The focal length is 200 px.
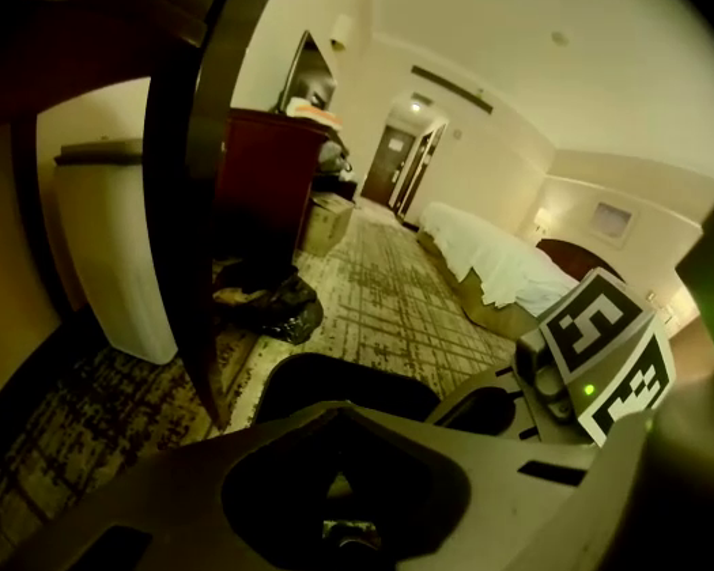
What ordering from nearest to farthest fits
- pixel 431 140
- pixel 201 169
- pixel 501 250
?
pixel 201 169 → pixel 501 250 → pixel 431 140

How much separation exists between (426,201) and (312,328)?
349.9 centimetres

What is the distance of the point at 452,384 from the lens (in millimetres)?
794

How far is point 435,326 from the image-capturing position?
3.717 ft

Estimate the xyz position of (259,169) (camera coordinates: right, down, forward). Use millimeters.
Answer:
(-376, -469, 711)

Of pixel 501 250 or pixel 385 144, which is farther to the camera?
pixel 385 144

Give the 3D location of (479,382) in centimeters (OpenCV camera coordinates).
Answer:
(11.1, 8.5, 16.0)

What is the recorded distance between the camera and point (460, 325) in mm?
1266

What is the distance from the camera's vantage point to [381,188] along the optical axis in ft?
14.609

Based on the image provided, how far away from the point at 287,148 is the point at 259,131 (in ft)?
0.446

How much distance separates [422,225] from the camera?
9.036ft

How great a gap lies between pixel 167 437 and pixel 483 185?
4.513 m

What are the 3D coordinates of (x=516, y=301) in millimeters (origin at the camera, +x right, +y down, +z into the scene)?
(1049, 85, 1191)

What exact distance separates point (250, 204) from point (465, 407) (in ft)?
3.120

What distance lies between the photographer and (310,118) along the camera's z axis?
0.601 metres

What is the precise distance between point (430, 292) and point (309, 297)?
1.069 metres

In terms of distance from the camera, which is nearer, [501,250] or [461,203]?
[501,250]

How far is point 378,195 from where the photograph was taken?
453.0cm

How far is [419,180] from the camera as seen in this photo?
341.7 centimetres

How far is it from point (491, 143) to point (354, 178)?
2745 millimetres

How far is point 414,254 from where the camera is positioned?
2.244 m

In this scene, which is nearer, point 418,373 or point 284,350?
point 284,350

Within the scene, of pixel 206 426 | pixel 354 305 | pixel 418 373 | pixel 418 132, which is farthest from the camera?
pixel 418 132
